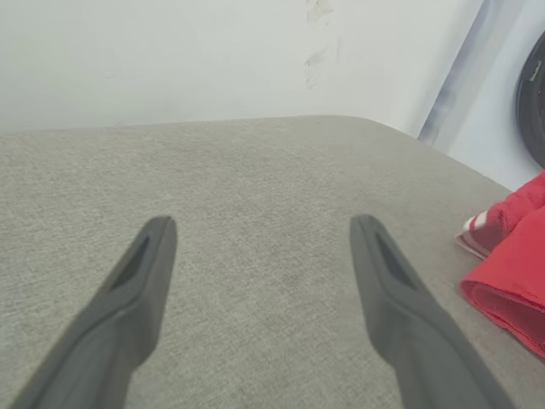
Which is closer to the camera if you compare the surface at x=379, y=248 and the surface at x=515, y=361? The surface at x=379, y=248
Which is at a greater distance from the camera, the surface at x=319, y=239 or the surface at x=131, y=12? The surface at x=131, y=12
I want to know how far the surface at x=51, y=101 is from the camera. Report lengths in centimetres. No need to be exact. 52 cm
